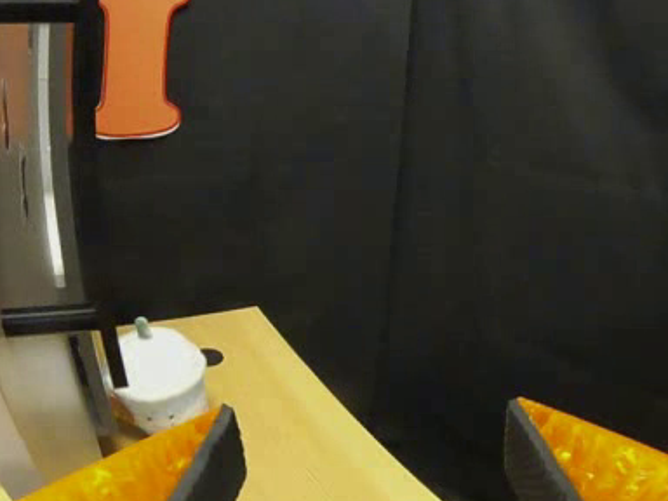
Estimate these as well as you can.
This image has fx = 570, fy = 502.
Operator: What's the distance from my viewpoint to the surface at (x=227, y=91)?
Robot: 99.2 cm
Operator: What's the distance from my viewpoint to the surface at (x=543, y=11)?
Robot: 87.0 cm
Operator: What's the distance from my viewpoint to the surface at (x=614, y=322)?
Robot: 86.7 cm
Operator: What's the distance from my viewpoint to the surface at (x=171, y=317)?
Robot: 111.6 cm
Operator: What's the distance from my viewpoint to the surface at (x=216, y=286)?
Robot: 114.2 cm
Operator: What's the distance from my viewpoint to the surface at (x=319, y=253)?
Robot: 123.6 cm
